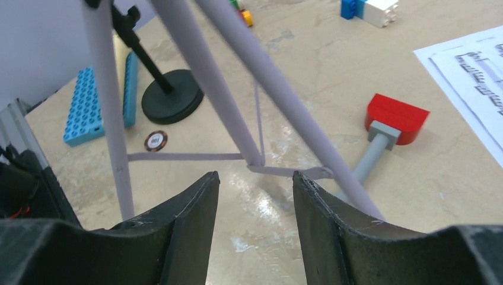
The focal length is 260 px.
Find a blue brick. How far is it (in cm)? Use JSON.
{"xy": [84, 130], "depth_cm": 43.9}
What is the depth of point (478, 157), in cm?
28.2
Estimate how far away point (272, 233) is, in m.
0.295
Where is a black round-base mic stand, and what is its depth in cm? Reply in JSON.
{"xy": [172, 99], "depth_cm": 42.8}
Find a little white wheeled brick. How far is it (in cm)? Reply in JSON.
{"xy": [379, 19], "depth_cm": 41.1}
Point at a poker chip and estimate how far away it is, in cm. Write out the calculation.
Location: (156, 141)
Edge pixels: (147, 150), (164, 132)
Size in pixels = sqrt((164 - 147)^2 + (150 - 132)^2) = 25 px
True size ≈ 3.9 cm
Distance from the camera = focal length * true size / size in pixels = 260 * 3.9 / 25 = 40.6 cm
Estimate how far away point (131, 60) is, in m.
0.520
